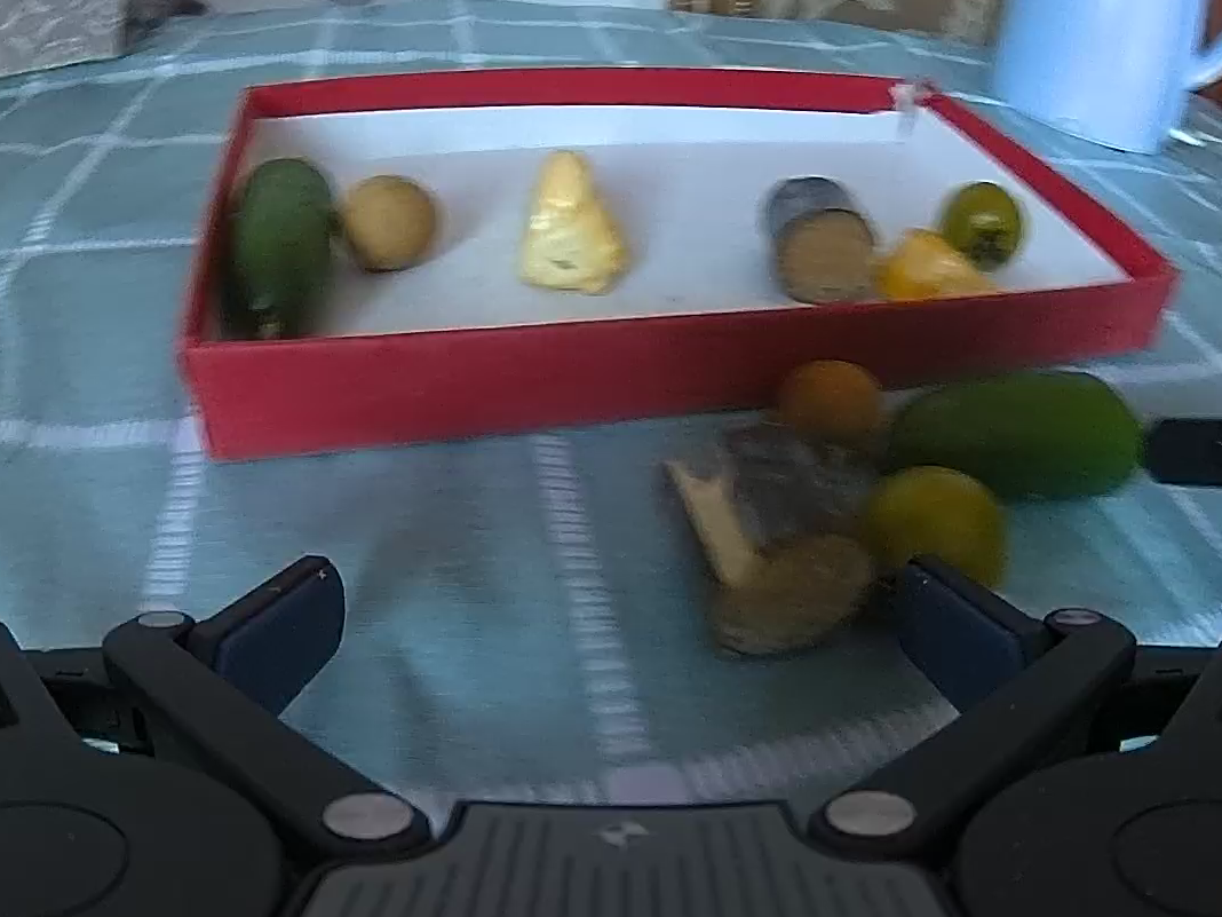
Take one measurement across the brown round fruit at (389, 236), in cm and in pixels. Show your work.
Actual size: about 2.9 cm
Endpoints: (389, 175), (389, 270)
Size in the image = 270 - 175 = 95 px
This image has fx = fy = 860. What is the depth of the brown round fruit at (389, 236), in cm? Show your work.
Distance from the camera = focal length * actual size / size in the image = 860 * 2.9 / 95 = 26.3 cm
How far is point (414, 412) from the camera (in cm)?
19.5
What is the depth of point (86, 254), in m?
0.26
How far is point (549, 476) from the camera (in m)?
0.20
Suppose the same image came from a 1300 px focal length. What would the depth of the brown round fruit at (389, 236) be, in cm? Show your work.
Distance from the camera = focal length * actual size / size in the image = 1300 * 2.9 / 95 = 39.7 cm
